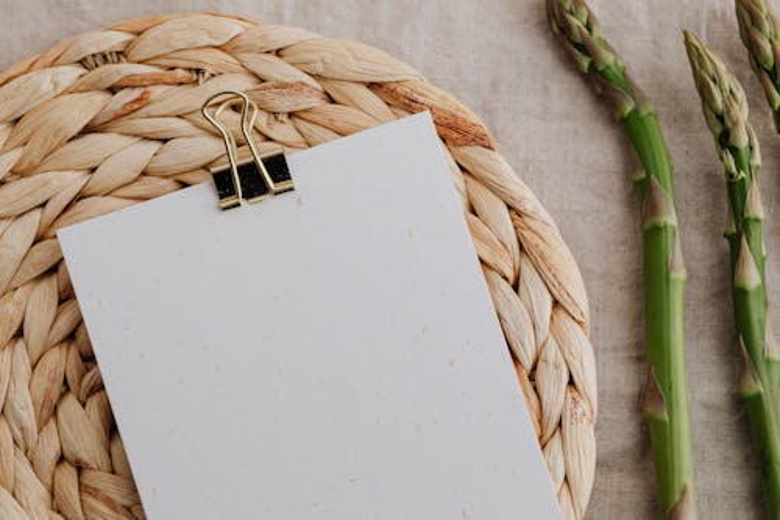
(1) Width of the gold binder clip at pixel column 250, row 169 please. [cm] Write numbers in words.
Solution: two centimetres
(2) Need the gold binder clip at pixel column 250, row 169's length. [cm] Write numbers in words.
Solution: three centimetres
